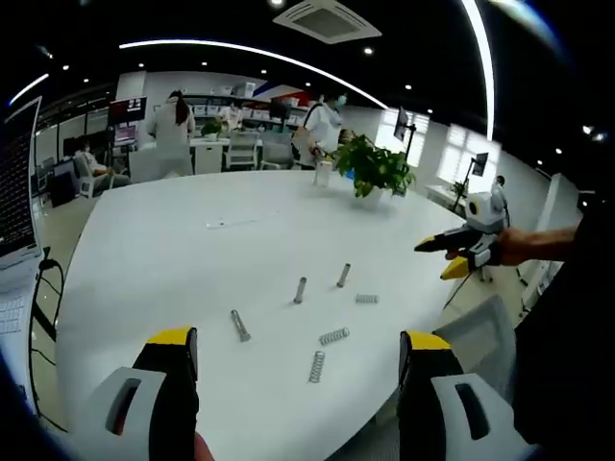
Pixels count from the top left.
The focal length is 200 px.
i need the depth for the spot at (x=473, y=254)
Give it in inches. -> 10.0
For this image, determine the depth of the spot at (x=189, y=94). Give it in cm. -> 348.2
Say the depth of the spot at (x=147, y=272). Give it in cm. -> 33.7
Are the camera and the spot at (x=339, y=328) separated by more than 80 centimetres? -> No.
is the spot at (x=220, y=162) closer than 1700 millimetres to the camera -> No.
